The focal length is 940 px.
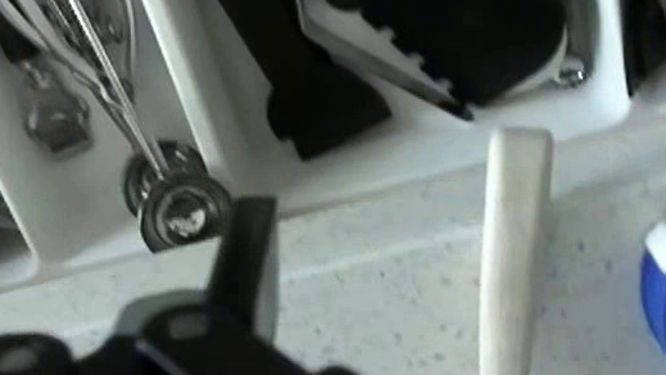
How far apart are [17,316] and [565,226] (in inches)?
7.88

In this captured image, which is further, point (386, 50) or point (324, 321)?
point (386, 50)

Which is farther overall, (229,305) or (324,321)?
(324,321)

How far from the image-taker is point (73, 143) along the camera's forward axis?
0.460 m

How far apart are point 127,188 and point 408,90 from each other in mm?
136

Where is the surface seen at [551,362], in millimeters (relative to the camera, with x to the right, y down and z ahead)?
(79, 63, 344)

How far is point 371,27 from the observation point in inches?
16.95

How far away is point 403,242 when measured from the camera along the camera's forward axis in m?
0.320

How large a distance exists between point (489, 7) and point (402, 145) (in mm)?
78

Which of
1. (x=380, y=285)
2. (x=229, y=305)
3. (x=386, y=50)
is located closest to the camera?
(x=229, y=305)

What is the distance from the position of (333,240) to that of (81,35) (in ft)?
0.525

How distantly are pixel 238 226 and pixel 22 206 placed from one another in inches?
12.58

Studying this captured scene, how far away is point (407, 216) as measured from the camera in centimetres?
33.3

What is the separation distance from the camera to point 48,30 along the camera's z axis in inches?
15.93

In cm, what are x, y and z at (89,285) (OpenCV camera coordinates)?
(-9.0, 3.6, 35.4)

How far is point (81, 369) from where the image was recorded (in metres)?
0.115

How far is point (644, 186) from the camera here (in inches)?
12.14

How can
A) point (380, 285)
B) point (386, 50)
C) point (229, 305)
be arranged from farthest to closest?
point (386, 50), point (380, 285), point (229, 305)

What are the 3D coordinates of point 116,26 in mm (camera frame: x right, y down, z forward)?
(-96, -72, 415)

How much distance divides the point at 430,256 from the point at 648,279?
0.241 ft

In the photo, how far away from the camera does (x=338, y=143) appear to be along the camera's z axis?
1.488ft

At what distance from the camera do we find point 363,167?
445 mm
